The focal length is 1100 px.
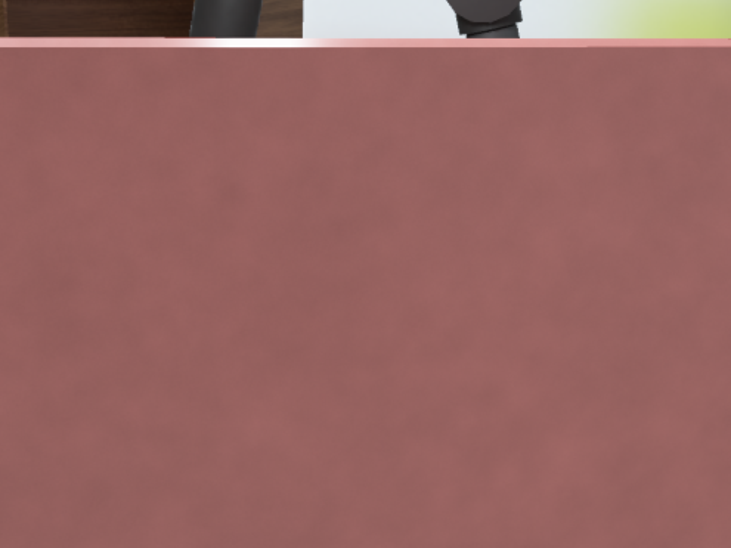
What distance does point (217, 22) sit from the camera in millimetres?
1353

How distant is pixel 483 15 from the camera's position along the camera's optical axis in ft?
4.469

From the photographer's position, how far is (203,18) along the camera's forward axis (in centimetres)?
135.9

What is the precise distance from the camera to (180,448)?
479 millimetres

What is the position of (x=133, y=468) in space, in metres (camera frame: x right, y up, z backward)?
(-0.101, -0.085, -0.476)

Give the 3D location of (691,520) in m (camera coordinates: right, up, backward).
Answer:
(0.176, -0.133, -0.590)

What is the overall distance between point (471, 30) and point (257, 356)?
99.2 cm

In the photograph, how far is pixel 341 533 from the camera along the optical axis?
20.58 inches

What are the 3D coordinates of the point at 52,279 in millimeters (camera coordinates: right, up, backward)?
(-124, -2, -434)

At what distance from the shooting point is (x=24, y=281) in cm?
43.1

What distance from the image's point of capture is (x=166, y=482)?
0.483m

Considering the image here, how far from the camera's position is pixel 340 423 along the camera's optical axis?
49.9cm

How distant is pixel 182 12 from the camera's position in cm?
243.9
